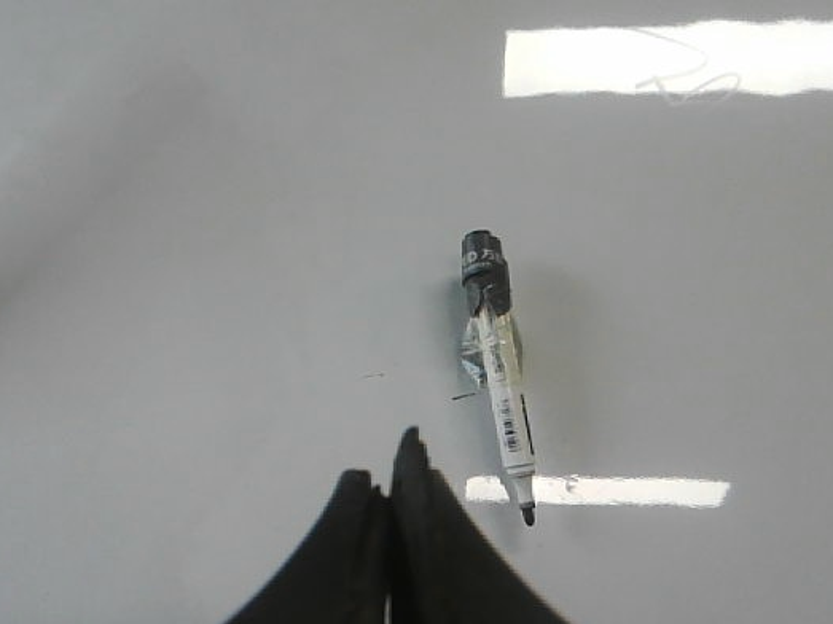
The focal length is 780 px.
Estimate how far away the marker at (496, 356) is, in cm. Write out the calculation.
Actual size: about 12.8 cm
Opposite edges: (477, 230), (520, 507)
Size in the image = sqrt((520 - 477)^2 + (507 - 230)^2) = 280 px
Distance from the camera = focal length * actual size / size in the image = 780 * 12.8 / 280 = 35.7 cm
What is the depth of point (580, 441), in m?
0.372
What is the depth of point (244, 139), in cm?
40.8
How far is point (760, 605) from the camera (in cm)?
35.4
